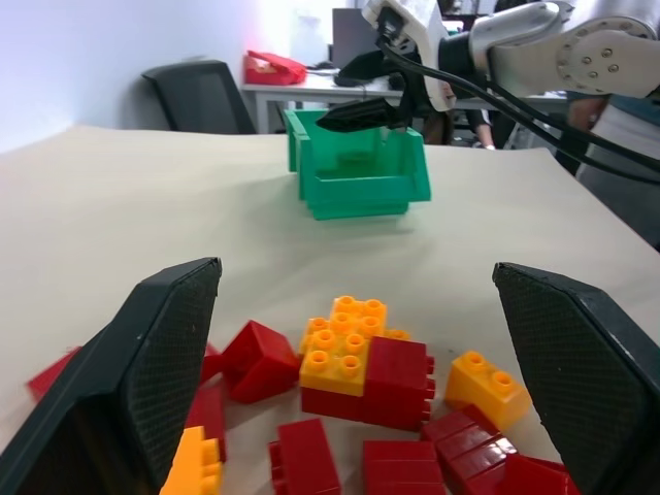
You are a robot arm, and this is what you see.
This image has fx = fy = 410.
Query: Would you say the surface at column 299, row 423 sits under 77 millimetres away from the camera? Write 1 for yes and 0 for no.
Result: 0
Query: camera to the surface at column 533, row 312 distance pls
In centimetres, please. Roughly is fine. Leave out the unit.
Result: 8
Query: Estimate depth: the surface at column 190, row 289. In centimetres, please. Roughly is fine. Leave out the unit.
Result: 8
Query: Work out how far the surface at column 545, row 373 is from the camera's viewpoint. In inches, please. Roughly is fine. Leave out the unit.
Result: 3
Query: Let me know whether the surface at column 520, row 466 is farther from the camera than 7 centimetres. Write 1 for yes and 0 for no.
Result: 1
